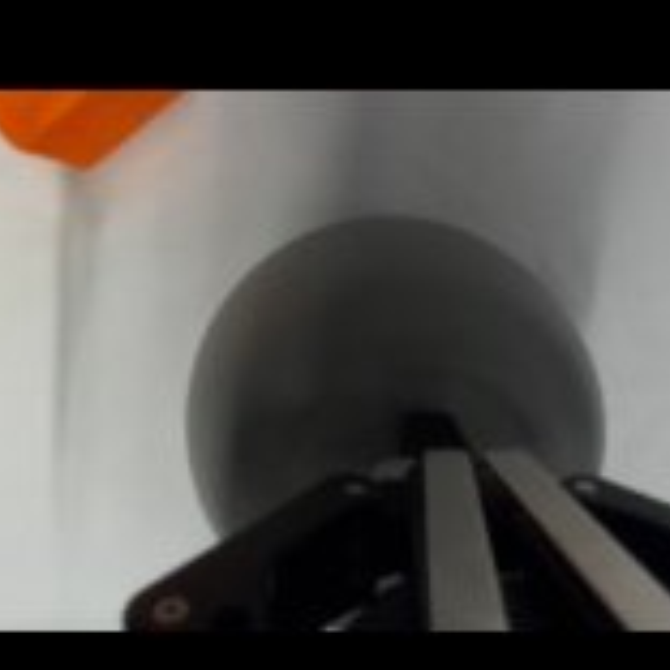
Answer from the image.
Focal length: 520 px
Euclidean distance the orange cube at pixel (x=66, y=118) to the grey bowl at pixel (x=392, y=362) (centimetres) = 12
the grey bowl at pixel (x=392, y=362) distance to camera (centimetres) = 15
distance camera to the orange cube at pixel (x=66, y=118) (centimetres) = 16
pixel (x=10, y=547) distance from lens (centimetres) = 22
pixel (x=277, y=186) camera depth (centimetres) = 20
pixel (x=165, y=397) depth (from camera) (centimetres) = 21
